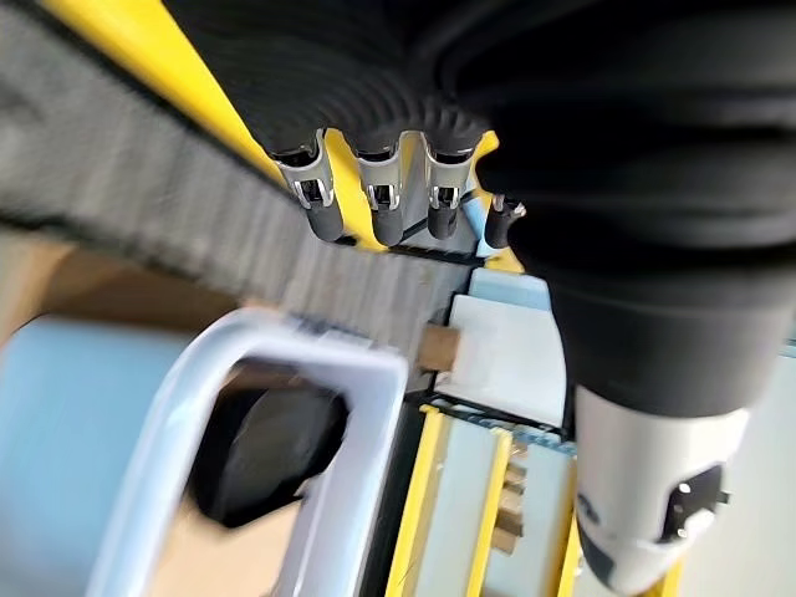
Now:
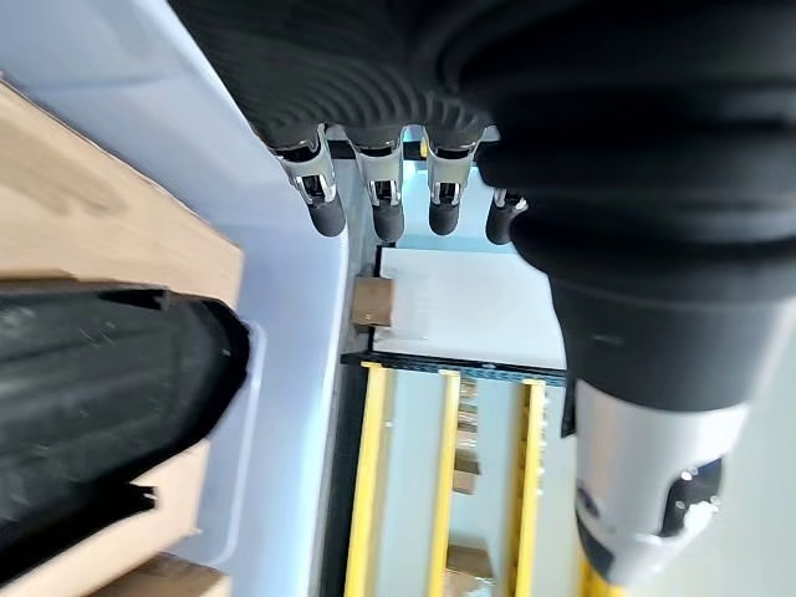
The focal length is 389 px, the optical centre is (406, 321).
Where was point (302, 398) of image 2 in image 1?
[355, 493]
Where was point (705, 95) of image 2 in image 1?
on the gripper
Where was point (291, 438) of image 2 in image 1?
[344, 520]
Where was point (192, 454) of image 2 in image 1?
[285, 529]
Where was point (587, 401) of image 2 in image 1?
on the gripper
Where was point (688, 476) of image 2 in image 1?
on the gripper
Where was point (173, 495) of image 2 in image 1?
[273, 554]
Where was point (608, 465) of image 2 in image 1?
on the gripper
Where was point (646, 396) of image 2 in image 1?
on the gripper
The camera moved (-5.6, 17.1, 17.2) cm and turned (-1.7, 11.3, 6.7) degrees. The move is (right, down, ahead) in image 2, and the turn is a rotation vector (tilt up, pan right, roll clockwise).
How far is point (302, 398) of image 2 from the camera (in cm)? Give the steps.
Match in image 1: (355, 493)
Lens distortion: small
Corrected for the turn = (355, 493) rotated by (1.7, -11.3, -6.7) degrees = (296, 496)
Parallax in y = 496 − 398 = 98 px
Pixels from centre = 496 − 321 = 175 px
Depth = (focal length × move down − pixels from centre × move ahead) / parallax = (389 × 17.1 − 175 × 17.2) / 98 = (6651.9 − 3010) / 98 = 3641.9 / 98 = 37.2 cm
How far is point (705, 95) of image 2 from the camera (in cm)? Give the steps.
Match in image 1: it moves with the camera, so can't triangulate
Depth ≈ 4.2 cm
